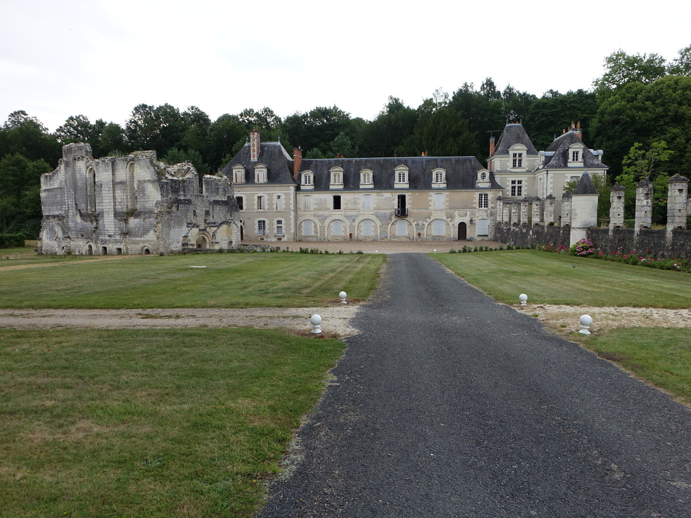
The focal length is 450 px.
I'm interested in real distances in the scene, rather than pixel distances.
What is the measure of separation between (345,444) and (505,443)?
1644 mm

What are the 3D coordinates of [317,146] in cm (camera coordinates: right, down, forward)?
(-404, -1622, 6552)

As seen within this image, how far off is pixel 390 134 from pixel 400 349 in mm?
58334

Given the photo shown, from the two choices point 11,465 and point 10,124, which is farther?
point 10,124

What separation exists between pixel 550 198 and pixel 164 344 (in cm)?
2640

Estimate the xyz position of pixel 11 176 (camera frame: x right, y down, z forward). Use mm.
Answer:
(-37810, -9318, 51622)

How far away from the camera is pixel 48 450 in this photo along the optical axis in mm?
4445

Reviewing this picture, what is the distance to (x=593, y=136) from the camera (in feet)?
159

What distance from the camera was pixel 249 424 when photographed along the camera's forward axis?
5.02m

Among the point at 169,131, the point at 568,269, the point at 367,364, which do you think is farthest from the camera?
the point at 169,131

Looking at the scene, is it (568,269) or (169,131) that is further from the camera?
(169,131)

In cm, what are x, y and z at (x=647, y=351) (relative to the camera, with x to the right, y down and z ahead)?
(493, 151, 740)

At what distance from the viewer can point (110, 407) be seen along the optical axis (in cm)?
544

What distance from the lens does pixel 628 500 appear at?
3718 mm

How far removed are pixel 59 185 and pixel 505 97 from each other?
2315 inches

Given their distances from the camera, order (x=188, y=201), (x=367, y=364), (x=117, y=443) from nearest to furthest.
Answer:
(x=117, y=443) → (x=367, y=364) → (x=188, y=201)

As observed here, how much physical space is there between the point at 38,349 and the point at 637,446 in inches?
353

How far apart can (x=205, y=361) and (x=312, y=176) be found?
126 ft

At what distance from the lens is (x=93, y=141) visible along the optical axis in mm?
62805

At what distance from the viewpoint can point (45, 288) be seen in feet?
50.2

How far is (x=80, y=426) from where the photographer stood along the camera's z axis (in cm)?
497

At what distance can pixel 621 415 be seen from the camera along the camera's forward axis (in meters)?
5.27

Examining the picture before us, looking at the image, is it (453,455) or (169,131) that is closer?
(453,455)
